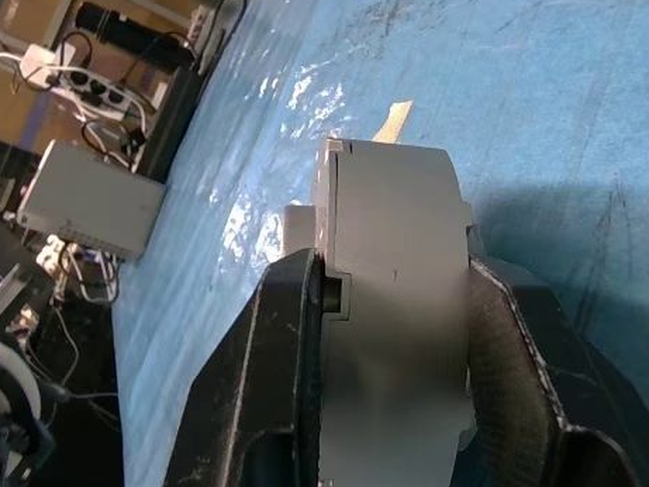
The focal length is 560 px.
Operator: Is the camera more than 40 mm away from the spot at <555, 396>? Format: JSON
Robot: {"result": true}
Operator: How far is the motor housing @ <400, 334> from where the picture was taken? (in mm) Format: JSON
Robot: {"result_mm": 91}
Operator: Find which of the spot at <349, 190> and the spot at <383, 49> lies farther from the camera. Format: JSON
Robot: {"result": "spot at <383, 49>"}
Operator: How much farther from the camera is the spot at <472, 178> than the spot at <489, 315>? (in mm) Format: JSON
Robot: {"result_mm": 85}
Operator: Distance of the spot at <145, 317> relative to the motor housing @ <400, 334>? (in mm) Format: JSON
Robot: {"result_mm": 543}
